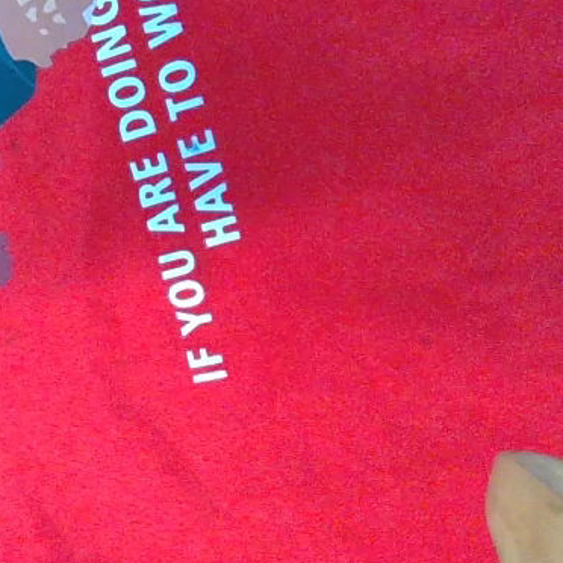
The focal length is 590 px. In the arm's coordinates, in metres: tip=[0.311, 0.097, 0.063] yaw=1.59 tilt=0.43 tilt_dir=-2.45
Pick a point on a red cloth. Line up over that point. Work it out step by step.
Red cloth: at (451, 85)
Where the gripper would land: (294, 390)
Error right in the picture ~ 0.034 m
Error up in the picture ~ 0.068 m
Picture right, in the arm's axes = (cos(yaw), sin(yaw)) = (cos(1.59), sin(1.59)) = (-0.019, 1.000)
Picture up, in the arm's axes = (-sin(yaw), cos(yaw)) = (-1.000, -0.019)
Move = error right * picture right + error up * picture up = 0.034 * (-0.019, 1.000) + 0.068 * (-1.000, -0.019) = (-0.069, 0.033) m
Goal = tip + move = (0.311, 0.097) + (-0.069, 0.033) = (0.242, 0.130) m
Distance to move = sqrt((-0.069)**2 + 0.033**2) = 0.076 m
Lined up before the move (within 0.02 m)? 0.076 >= 0.02, so no
